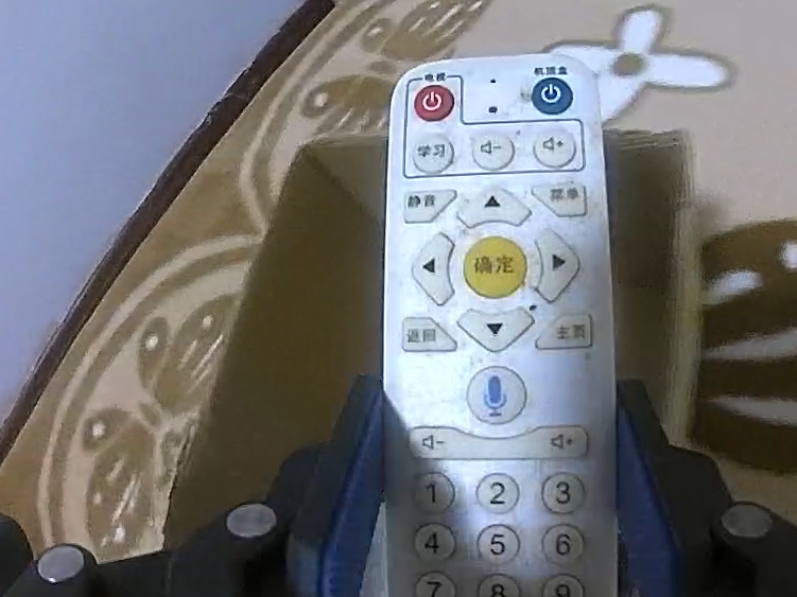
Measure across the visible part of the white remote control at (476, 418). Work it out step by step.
True size: about 3.9 cm
Opposite edges: (391, 420), (614, 416)
Size in the image = sqrt((614 - 391)^2 + (420 - 416)^2) = 223 px
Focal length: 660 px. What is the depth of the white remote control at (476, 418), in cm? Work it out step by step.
Distance = focal length * true size / size in the image = 660 * 3.9 / 223 = 11.5 cm
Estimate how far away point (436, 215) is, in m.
0.120
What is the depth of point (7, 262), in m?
0.937
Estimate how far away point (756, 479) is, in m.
0.227
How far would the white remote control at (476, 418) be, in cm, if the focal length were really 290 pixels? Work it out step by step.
Distance = focal length * true size / size in the image = 290 * 3.9 / 223 = 5.1 cm
